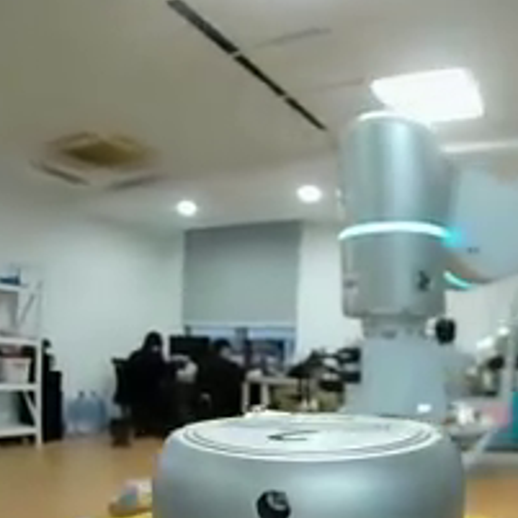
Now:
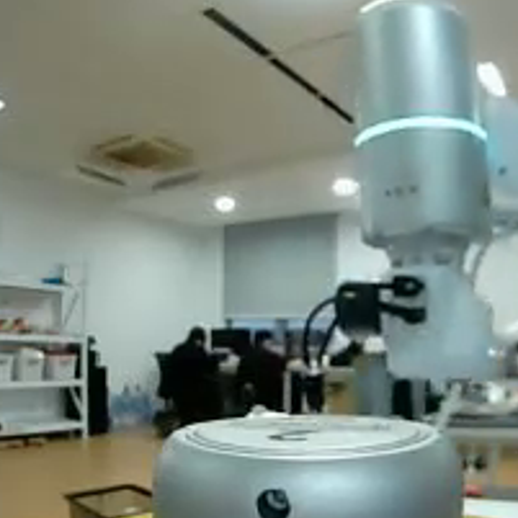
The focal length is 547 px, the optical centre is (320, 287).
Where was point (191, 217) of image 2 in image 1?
[152, 221]
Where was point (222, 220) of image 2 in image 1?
[184, 224]
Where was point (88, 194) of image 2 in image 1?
[47, 192]
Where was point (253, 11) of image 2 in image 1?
[222, 4]
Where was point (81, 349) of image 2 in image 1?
[35, 352]
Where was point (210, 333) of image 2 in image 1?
[167, 340]
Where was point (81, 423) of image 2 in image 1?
[34, 429]
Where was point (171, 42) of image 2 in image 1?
[135, 34]
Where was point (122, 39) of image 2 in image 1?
[85, 30]
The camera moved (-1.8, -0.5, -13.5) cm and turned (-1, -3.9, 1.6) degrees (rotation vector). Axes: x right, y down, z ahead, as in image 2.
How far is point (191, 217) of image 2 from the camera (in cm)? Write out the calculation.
Same point in image 1: (152, 221)
Lens distortion: too large to triangulate
Depth by eye: about 605.6 cm
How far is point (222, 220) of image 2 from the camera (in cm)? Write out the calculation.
Same point in image 1: (184, 224)
Lens distortion: small
Corrected for the turn = (184, 224) rotated by (1, 3.9, -1.6) degrees = (221, 219)
Shift in x = 221 - 222 = -1 px, too small to triangulate
Depth by eye: about 616.1 cm
